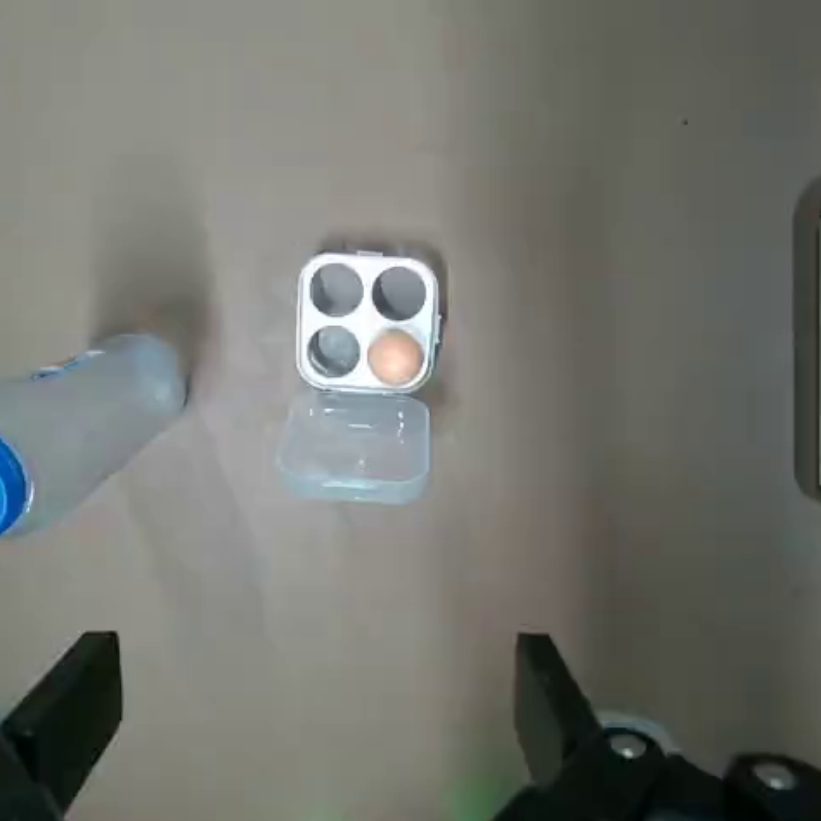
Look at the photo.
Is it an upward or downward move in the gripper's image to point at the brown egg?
Up, in the camera frame.
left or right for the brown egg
The answer is right.
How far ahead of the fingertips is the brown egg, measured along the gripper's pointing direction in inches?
I'd say 13.8 inches.
